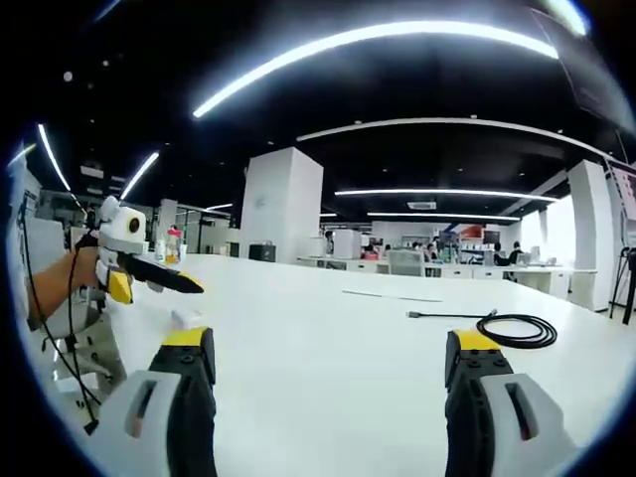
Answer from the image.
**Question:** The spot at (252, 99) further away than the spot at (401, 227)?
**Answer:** no

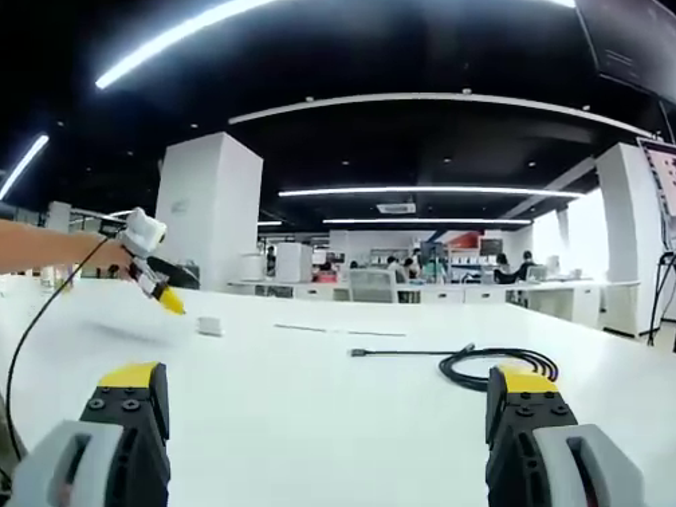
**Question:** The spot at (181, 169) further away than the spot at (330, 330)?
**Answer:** yes

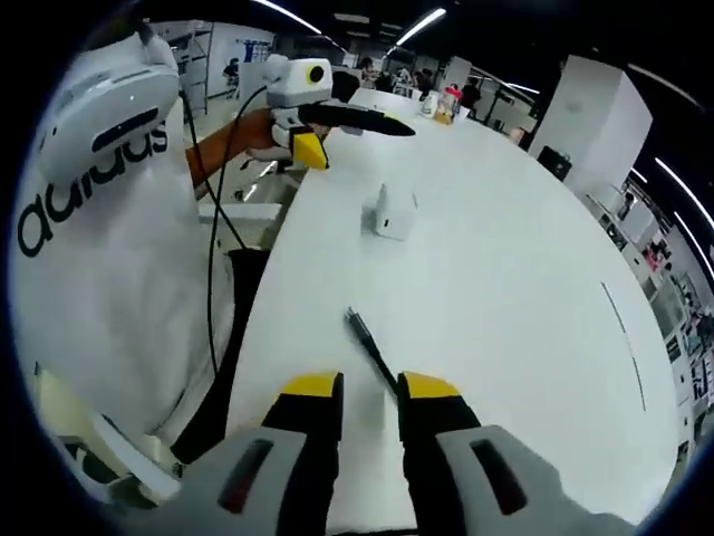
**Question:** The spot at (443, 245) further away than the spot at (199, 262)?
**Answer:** no

